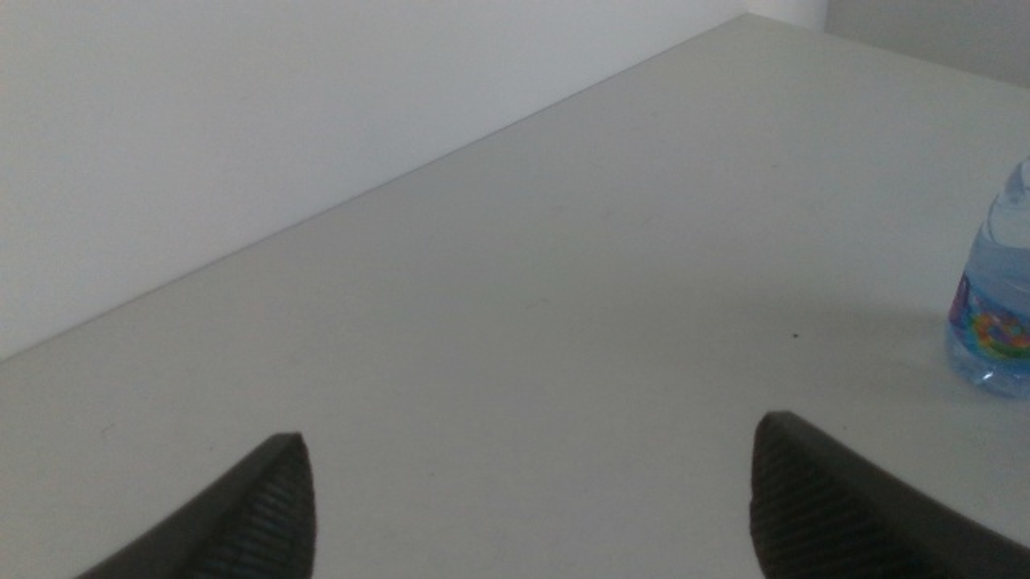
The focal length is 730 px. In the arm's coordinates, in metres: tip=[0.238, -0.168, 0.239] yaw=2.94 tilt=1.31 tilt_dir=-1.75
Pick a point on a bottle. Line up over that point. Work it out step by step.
Bottle: at (997, 306)
Where the gripper would land: below the picture
Gap right in the picture ≈ 0.209 m
Gap up in the picture ≈ 0.189 m
Picture right, in the arm's axes = (cos(yaw), sin(yaw)) = (cos(2.94), sin(2.94)) = (-0.980, 0.200)
Picture up, in the arm's axes = (-sin(yaw), cos(yaw)) = (-0.200, -0.980)
Move = gap right × picture right + gap up × picture up = 0.209 × (-0.980, 0.200) + 0.189 × (-0.200, -0.980) = (-0.243, -0.143) m
New position = tip + move = (0.238, -0.168) + (-0.243, -0.143) = (-0.005, -0.311) m
Length of the move = √((-0.243)² + (-0.143)²) = 0.282 m
Lined up already (within 0.02 m)? 0.282 ≥ 0.02, so no
